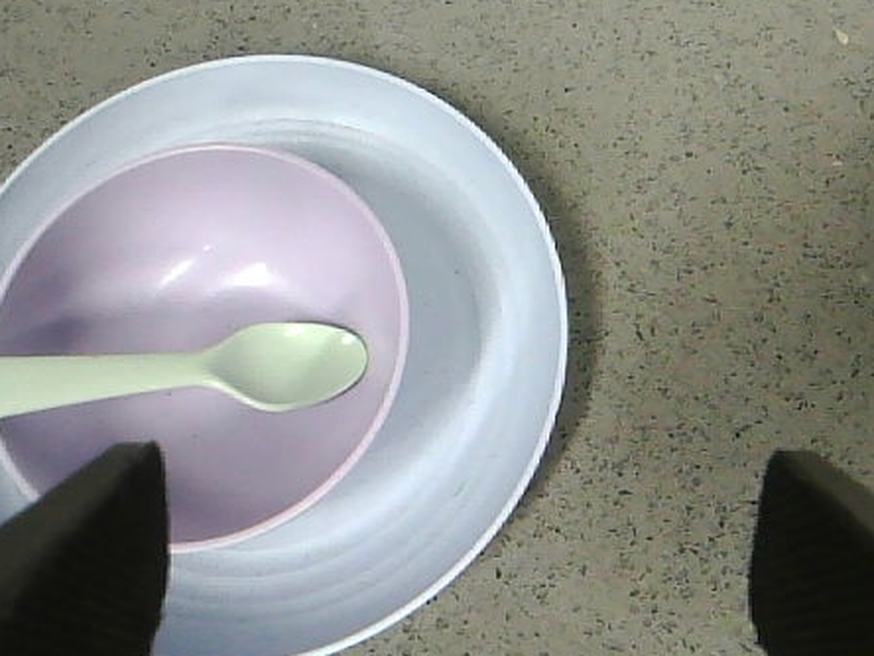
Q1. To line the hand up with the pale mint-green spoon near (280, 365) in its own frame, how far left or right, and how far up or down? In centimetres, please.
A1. left 6.4 centimetres; down 8.0 centimetres

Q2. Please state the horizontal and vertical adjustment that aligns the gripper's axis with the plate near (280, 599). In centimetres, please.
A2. left 5.8 centimetres; down 13.7 centimetres

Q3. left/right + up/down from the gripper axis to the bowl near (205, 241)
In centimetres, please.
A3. left 9.5 centimetres; down 4.7 centimetres

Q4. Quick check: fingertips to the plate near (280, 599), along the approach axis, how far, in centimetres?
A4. about 15.1 centimetres

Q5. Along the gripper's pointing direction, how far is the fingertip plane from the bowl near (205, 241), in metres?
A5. about 0.240 metres

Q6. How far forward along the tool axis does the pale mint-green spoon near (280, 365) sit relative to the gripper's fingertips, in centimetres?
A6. about 20.4 centimetres

